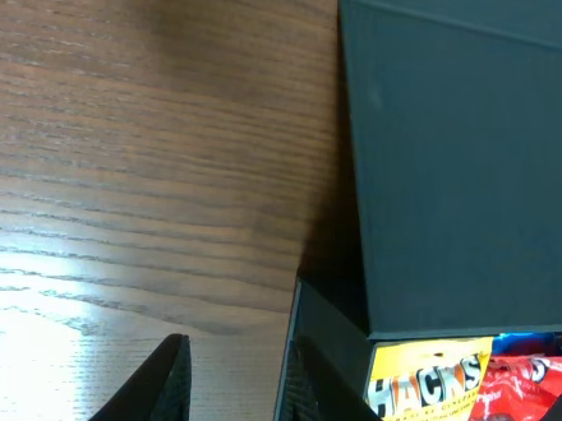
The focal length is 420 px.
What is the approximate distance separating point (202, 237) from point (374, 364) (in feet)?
0.363

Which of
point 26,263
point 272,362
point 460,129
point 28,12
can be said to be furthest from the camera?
point 272,362

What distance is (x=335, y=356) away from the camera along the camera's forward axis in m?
0.222

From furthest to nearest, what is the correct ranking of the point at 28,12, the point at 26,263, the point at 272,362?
the point at 272,362
the point at 26,263
the point at 28,12

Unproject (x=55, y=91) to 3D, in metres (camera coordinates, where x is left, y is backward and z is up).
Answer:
(0.109, -0.189, 0.058)

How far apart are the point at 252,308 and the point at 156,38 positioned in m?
0.164

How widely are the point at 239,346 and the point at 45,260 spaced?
0.127m

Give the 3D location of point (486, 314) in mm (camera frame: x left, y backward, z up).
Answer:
(-99, -214, -51)

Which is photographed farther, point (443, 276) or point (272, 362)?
point (272, 362)

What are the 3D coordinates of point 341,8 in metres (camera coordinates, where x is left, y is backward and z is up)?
(-0.033, -0.232, 0.112)

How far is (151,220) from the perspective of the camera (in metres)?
0.222

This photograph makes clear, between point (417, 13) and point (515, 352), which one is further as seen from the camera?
point (515, 352)

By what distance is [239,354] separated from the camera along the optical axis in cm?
26.3

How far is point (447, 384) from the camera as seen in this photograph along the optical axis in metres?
0.252

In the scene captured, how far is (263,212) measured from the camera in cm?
24.5

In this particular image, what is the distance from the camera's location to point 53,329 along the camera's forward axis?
0.216 metres

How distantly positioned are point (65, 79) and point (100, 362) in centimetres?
15.7

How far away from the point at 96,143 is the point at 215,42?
0.080m

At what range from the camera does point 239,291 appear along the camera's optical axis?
0.827 ft

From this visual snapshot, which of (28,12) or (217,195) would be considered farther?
(217,195)

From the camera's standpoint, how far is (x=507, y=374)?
28.9cm

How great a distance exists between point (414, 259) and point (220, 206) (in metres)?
0.105

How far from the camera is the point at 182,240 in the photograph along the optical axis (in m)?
0.231
